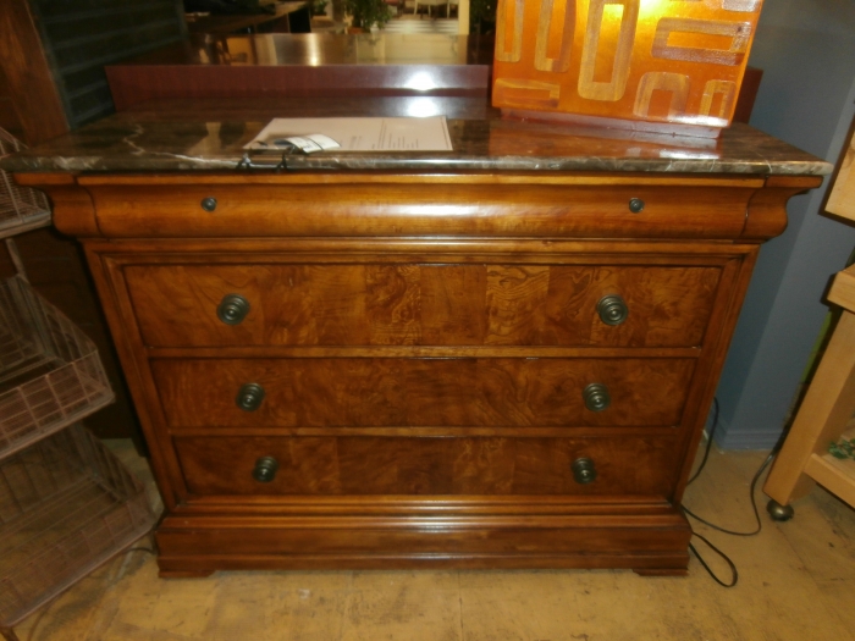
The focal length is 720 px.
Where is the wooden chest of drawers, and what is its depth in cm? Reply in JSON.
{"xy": [422, 354], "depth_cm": 115.9}
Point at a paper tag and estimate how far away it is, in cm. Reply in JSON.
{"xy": [308, 143], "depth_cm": 101.8}
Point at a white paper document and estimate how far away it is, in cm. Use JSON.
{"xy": [354, 133], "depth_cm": 109.8}
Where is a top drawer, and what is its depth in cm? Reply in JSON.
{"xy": [423, 210], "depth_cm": 103.2}
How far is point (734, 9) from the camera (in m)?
1.02
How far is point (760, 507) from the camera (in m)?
1.52
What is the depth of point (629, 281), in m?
1.10
